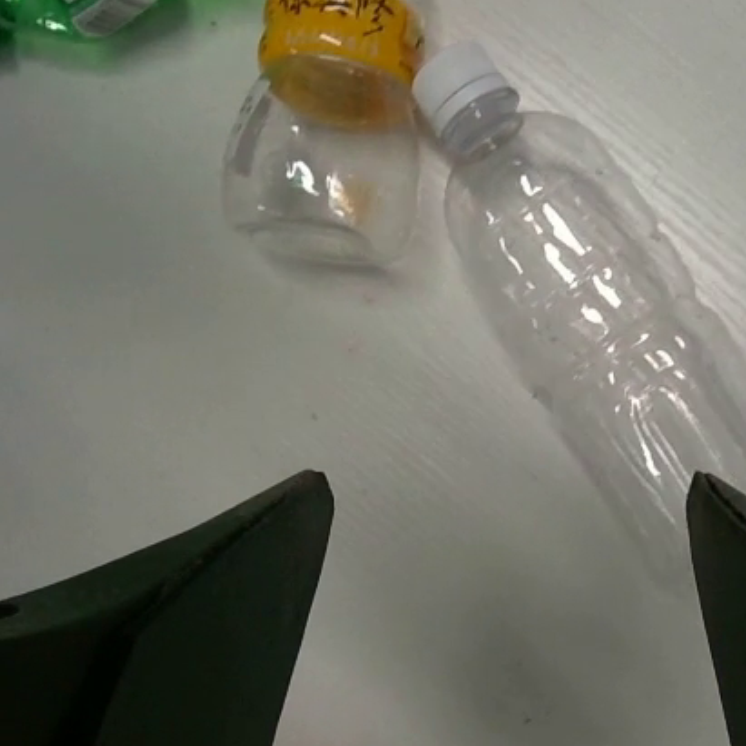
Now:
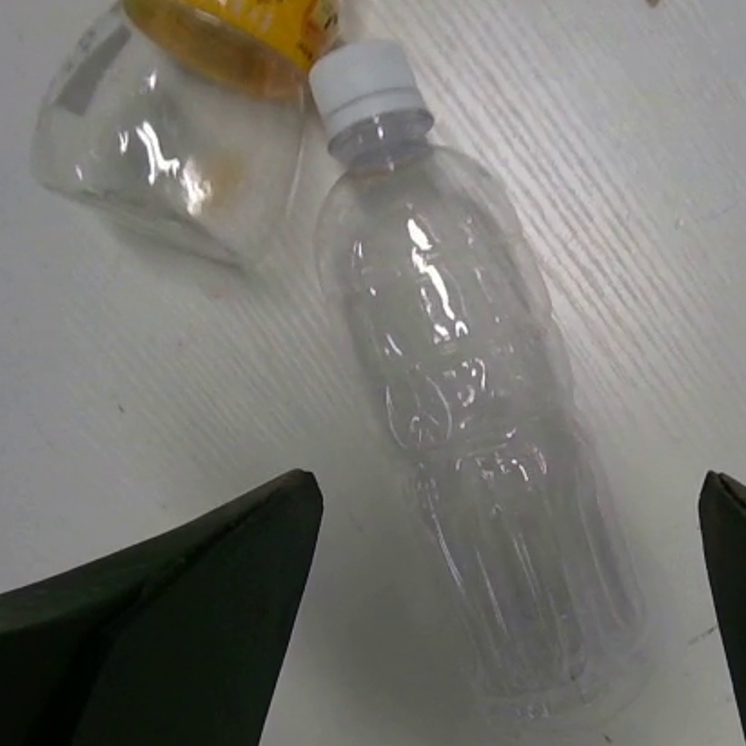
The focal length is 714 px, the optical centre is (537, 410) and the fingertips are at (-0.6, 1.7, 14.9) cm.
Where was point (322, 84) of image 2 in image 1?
[424, 89]
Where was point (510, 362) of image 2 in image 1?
[629, 276]
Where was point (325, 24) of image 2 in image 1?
[416, 44]
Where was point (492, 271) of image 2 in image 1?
[596, 202]
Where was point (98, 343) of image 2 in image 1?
[286, 365]
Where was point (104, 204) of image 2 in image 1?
[278, 228]
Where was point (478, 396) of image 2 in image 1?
[609, 308]
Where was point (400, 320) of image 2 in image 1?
[528, 261]
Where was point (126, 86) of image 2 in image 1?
[280, 131]
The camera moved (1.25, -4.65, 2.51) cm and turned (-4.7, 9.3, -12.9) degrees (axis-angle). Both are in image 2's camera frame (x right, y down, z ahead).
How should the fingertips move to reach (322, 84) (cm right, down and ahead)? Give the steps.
Match in image 1: (424, 89)
Lens distortion: small
Corrected for the turn = (424, 89) rotated by (4.7, -9.3, 12.9) degrees = (383, -28)
Disparity in y = -28 - 84 = -112 px
Pixels from centre = -28 - 410 = -438 px
Depth = (focal length × move down - pixels from centre × move ahead) / disparity = (714 × (-4.65) - (-438) × 2.51) / (-112) = (-3320.1 - (-1099.38)) / (-112) = -2220.72 / (-112) = 19.8 cm
Right of the camera = (x - centre x) × depth / focal length = (322 - 537) × 19.8 / 714 = -6.0 cm
Down from the camera = (y - centre y) × depth / focal length = (84 - 410) × 19.8 / 714 = -9.0 cm
Offset = (right, down, depth) - fingertips = (-6.0, -9.0, 19.8) - (-0.6, 1.7, 14.9) = (-5.4, -10.7, 4.9) cm
Between the fingers? no
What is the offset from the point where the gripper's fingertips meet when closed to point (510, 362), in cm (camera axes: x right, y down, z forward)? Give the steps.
Match in image 1: (629, 276)
Lens distortion: small
Corrected for the turn = (629, 276) rotated by (4.7, -9.3, 12.9) degrees = (548, 228)
Disparity in y = 228 - 362 = -134 px
Pixels from centre = 228 - 410 = -182 px
Depth = (focal length × move down - pixels from centre × move ahead) / disparity = (714 × (-4.65) - (-182) × 2.51) / (-134) = (-3320.1 - (-456.82)) / (-134) = -2863.28 / (-134) = 21.4 cm
Right of the camera = (x - centre x) × depth / focal length = (510 - 537) × 21.4 / 714 = -0.8 cm
Down from the camera = (y - centre y) × depth / focal length = (362 - 410) × 21.4 / 714 = -1.4 cm
Offset = (right, down, depth) - fingertips = (-0.8, -1.4, 21.4) - (-0.6, 1.7, 14.9) = (-0.2, -3.1, 6.5) cm
Between the fingers? no
